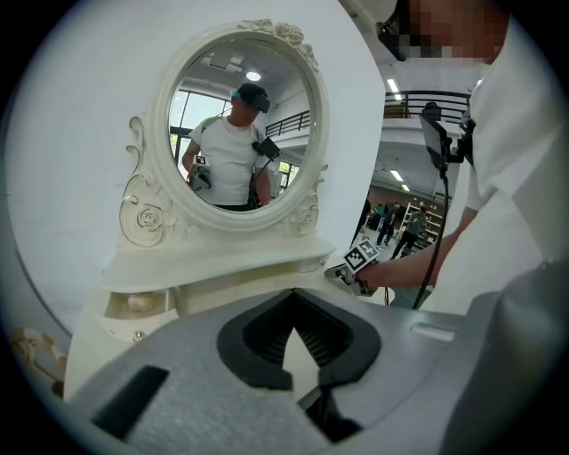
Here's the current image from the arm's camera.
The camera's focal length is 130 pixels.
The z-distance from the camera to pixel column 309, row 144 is 0.467 m.
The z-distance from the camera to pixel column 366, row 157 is 0.782 m.
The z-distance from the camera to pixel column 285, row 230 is 0.531 m.
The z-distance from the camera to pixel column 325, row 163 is 0.503 m.
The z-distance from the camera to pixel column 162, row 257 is 0.267 m.
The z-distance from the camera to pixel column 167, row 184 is 0.249 m.
